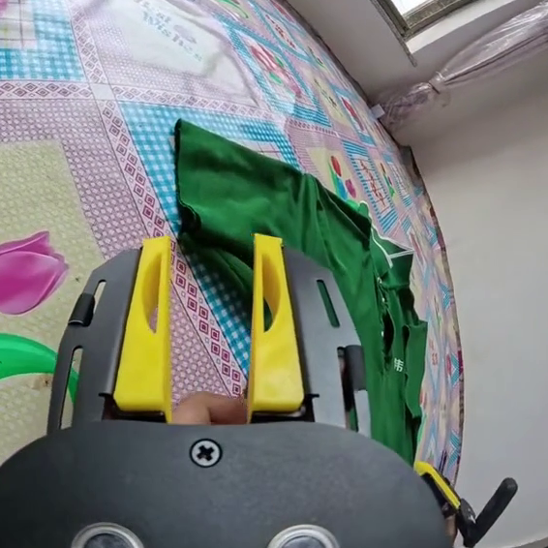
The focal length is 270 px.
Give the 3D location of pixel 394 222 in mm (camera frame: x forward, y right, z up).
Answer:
(873, 407, 162)

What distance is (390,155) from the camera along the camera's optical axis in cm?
139.6

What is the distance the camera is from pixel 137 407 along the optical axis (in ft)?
0.198

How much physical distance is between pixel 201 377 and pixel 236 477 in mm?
160

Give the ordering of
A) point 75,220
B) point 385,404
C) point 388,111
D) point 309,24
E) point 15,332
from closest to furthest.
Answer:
1. point 15,332
2. point 75,220
3. point 385,404
4. point 309,24
5. point 388,111

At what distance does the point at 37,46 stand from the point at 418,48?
2.116 meters

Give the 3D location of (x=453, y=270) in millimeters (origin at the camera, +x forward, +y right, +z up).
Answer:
(1584, 1155, -4)

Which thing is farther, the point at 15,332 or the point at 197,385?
the point at 197,385

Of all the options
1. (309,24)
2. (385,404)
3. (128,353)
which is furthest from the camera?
(309,24)

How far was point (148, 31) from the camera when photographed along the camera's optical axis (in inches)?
9.62

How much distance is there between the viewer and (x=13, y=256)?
0.111 meters

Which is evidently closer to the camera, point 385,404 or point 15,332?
point 15,332

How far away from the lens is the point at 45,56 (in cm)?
13.6

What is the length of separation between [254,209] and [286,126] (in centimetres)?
24.3

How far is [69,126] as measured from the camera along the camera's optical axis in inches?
6.01

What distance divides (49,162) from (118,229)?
7.4 cm

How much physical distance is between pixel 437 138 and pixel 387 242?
1886mm

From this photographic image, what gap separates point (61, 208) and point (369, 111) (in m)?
1.791

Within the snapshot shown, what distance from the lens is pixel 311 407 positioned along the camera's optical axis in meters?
0.069

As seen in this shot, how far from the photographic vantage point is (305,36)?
100.2 cm

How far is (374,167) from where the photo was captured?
0.918 meters

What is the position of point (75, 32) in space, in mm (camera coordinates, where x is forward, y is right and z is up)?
(161, -197, 257)

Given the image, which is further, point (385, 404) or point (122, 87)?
point (385, 404)
